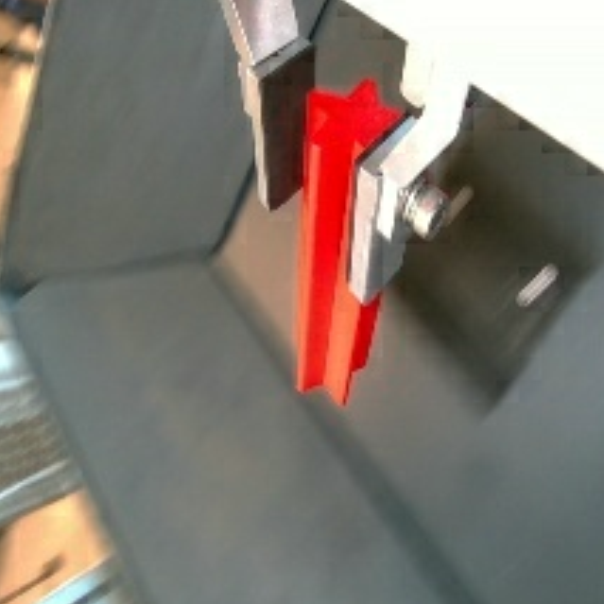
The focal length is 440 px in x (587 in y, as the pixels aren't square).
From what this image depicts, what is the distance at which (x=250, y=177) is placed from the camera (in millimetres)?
476

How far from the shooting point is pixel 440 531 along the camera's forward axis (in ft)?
1.25

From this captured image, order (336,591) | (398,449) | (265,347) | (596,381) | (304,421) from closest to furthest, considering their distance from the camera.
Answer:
(596,381)
(336,591)
(398,449)
(304,421)
(265,347)

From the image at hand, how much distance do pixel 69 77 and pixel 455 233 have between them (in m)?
0.37

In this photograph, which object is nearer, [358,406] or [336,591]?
[336,591]

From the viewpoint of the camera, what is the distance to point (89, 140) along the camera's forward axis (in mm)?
449

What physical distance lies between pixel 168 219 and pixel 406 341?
0.27m

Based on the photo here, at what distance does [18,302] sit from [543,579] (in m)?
0.56

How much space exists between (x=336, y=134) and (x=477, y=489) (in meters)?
0.31

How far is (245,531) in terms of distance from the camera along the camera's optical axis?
15.54 inches

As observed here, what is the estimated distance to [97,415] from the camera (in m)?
0.44

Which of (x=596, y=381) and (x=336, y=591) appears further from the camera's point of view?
(x=336, y=591)

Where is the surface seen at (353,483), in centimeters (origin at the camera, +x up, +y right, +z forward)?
(-12.7, 4.8, 40.9)

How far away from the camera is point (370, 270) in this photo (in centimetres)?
12.4

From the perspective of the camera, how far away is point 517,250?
333 mm

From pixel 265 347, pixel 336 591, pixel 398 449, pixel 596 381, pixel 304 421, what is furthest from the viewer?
pixel 265 347

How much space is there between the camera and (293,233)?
0.45 m

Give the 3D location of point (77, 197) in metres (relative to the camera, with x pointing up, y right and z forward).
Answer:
(0.084, -0.238, 0.471)

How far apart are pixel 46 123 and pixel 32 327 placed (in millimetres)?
165

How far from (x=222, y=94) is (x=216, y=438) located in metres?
0.25

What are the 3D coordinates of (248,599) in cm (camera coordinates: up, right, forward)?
(-19.1, -4.6, 37.4)

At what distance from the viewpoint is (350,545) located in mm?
388
